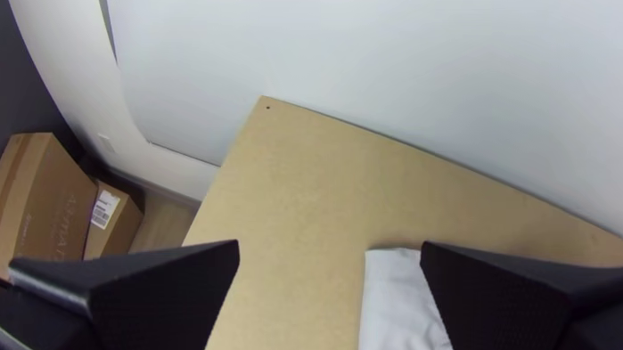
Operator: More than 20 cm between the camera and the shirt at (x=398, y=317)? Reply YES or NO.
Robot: YES
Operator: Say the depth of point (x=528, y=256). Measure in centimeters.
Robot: It's about 49.2 cm away.
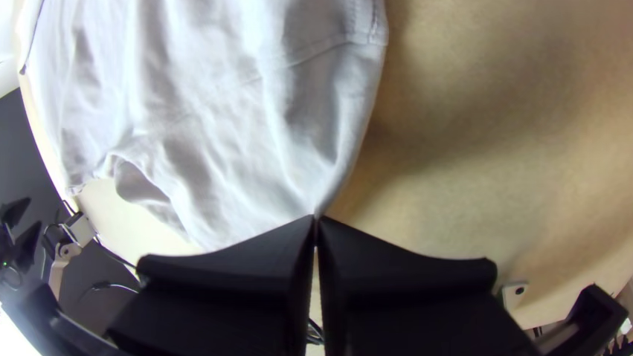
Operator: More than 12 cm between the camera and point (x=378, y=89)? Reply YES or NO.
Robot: NO
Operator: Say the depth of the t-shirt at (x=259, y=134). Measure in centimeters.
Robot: It's about 11.9 cm away.
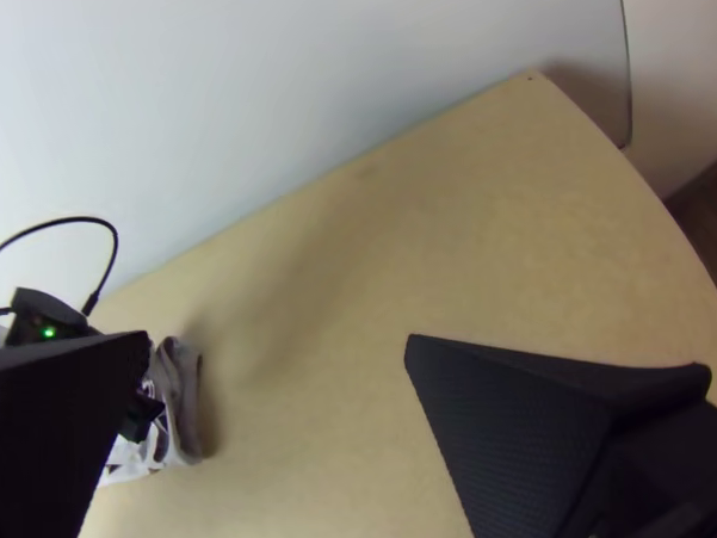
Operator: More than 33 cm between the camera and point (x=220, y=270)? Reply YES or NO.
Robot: YES
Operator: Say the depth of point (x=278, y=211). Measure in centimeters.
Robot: It's about 63.2 cm away.
